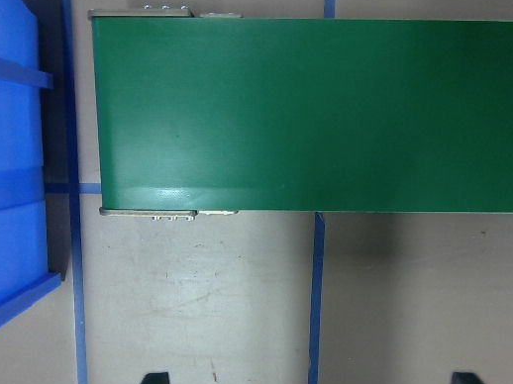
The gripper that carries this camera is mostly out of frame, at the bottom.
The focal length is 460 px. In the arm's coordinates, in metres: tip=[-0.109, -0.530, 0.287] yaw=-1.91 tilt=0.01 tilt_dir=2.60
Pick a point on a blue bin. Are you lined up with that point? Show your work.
Blue bin: pixel (4, 276)
Spot straight below the gripper: (294, 238)
Gap right in the image ≈ -0.242 m
Gap up in the image ≈ -0.012 m
Image right, in the arm's axes = (cos(yaw), sin(yaw)) = (cos(-1.91), sin(-1.91)) = (-0.333, -0.943)
Image up, in the arm's axes = (-sin(yaw), cos(yaw)) = (0.943, -0.333)
Move = gap right × image right + gap up × image up = -0.242 × (-0.333, -0.943) + (-0.012) × (0.943, -0.333) = (0.069, 0.232) m
Target = tip + move = (-0.109, -0.530) + (0.069, 0.232) = (-0.040, -0.298) m
Distance to move = √(0.069² + 0.232²) = 0.242 m
Lined up (within 0.02 m)? 0.242 ≥ 0.02, so no
